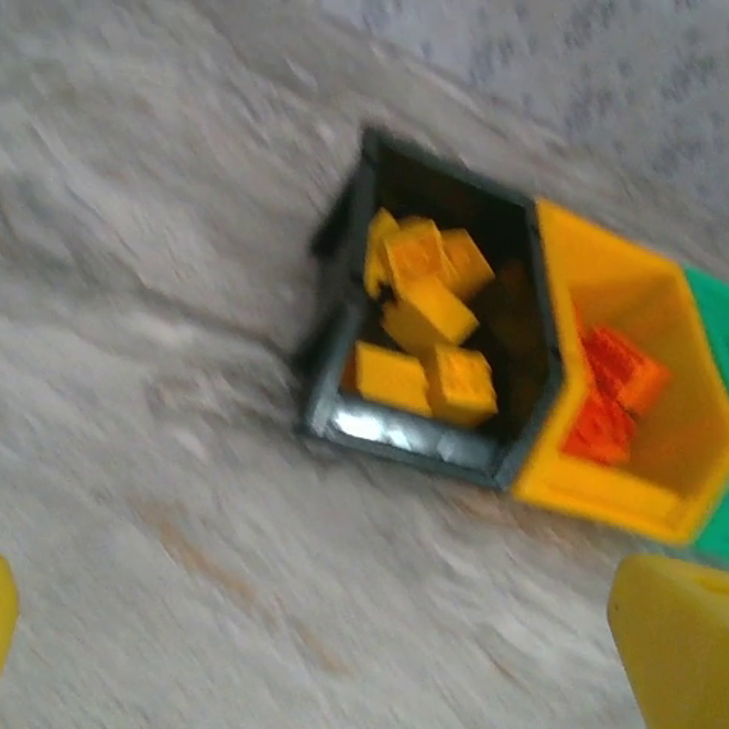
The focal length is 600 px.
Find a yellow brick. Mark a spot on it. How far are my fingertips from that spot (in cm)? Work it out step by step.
Where the fingertips would meet: pixel (311, 589), depth ≈ 9.3 cm
Yellow brick: pixel (426, 318), depth ≈ 34.3 cm
Ahead = object depth − fingertip depth = 34.3 − 9.3 = 25.0 cm
Right of the fingertips ≈ 6.9 cm
Down from the fingertips ≈ -6.2 cm
Total distance = √(ahead² + right² + down²) = √(25.0² + 6.9² + (-6.2)²) = 26.7 cm
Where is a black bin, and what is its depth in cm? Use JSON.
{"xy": [398, 175], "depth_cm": 35.3}
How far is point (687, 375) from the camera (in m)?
0.36
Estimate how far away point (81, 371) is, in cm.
28.3
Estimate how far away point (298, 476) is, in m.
0.30
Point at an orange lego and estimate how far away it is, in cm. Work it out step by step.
Location: (459, 372)
Edges: (429, 389), (491, 383)
Span in the image = √((491 − 429)² + (389 − 383)²) = 62 px
Physical span ≈ 3.4 cm
Depth = focal length × physical span / span in the image = 600 × 3.4 / 62 = 32.9 cm
